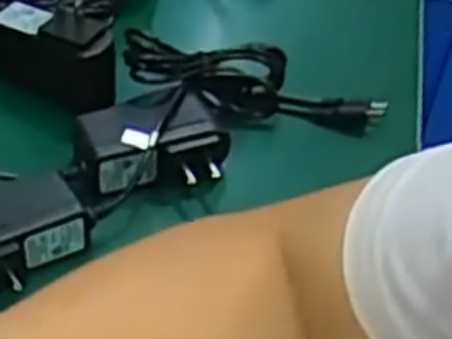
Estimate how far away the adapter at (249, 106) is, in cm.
49.3
